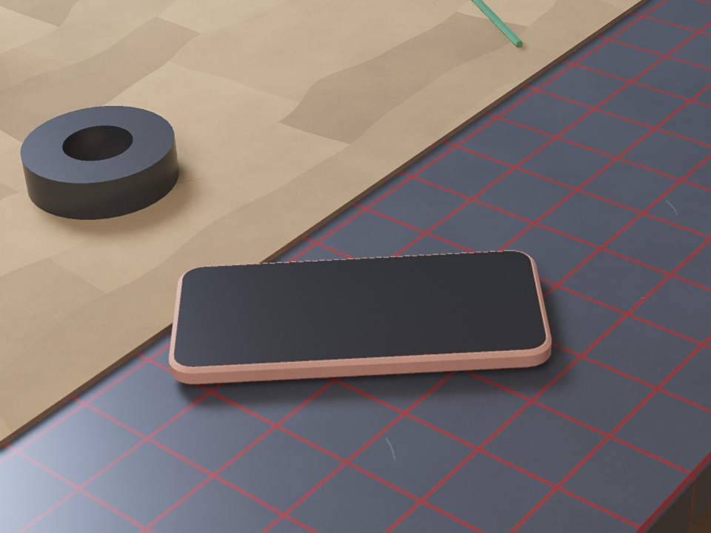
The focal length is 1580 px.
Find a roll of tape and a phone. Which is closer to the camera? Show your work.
Roll of tape: pixel (102, 182), depth: about 68.8 cm
Phone: pixel (358, 317), depth: about 61.5 cm
Depths: 61.5 < 68.8
Closer to the camera: phone
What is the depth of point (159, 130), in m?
0.722
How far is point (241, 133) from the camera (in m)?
0.755
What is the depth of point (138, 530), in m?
0.539
